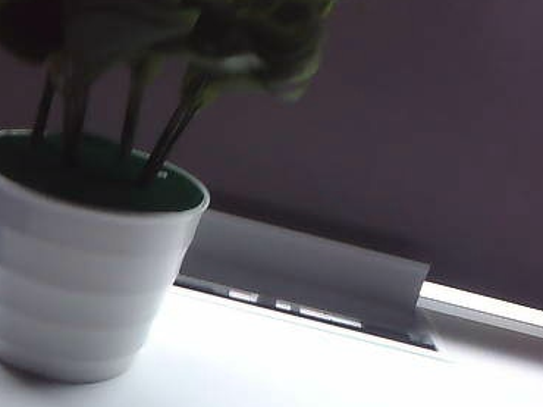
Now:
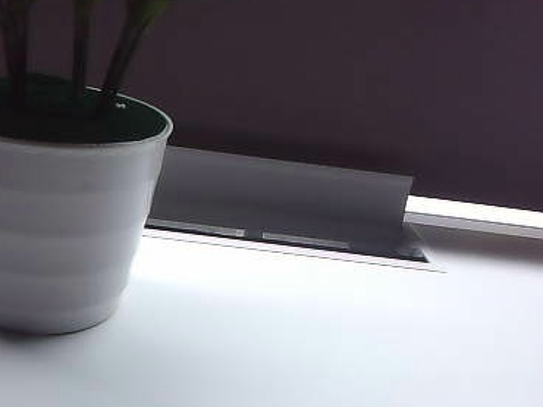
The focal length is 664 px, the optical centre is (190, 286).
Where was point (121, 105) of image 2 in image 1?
[163, 174]
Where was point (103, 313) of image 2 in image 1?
[120, 367]
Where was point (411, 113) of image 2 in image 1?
[434, 203]
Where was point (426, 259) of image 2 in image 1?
[435, 347]
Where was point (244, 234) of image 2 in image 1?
[258, 299]
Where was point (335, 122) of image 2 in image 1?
[359, 203]
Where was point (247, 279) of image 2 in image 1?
[259, 348]
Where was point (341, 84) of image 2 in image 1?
[369, 168]
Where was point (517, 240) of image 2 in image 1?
[524, 337]
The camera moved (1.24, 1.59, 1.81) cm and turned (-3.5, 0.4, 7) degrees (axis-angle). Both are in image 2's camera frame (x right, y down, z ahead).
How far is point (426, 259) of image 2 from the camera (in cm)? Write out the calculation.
Match in image 1: (435, 347)
Lens distortion: small
Without the rotation = (435, 347) rotated by (3.5, -0.4, -7) degrees = (432, 276)
Shift in y = 276 - 259 = 17 px
Pixels from centre = 276 - 286 = -10 px
Depth = (focal length * move down - pixels from centre * move ahead) / shift = (664 * 1.59 - (-10) * 1.81) / 17 = (1055.76 - (-18.1)) / 17 = 1073.86 / 17 = 63.2 cm
